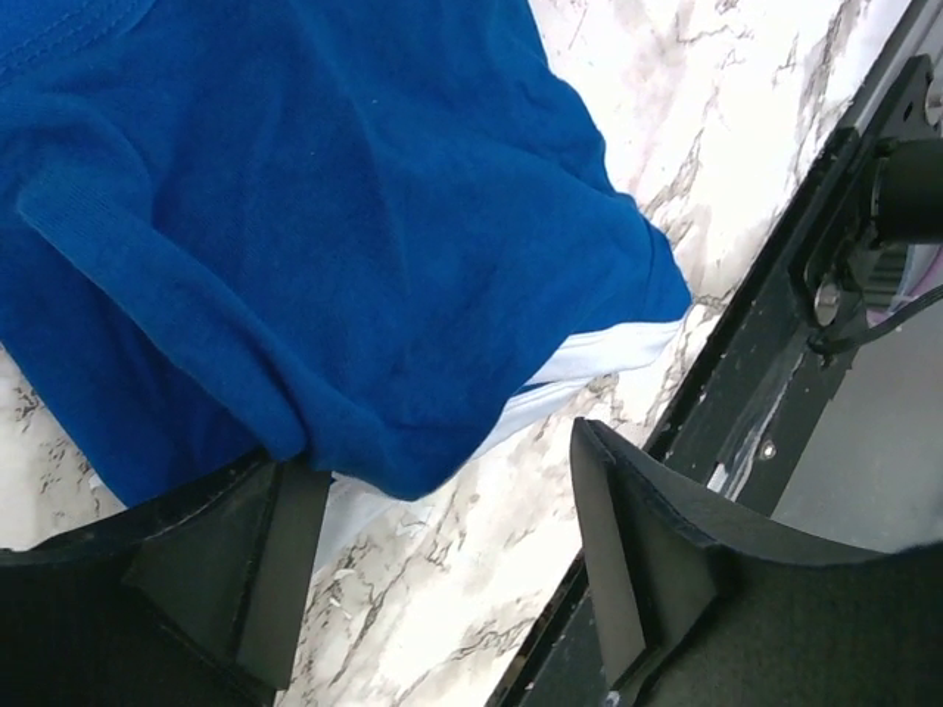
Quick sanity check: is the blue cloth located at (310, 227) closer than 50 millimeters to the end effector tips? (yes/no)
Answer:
No
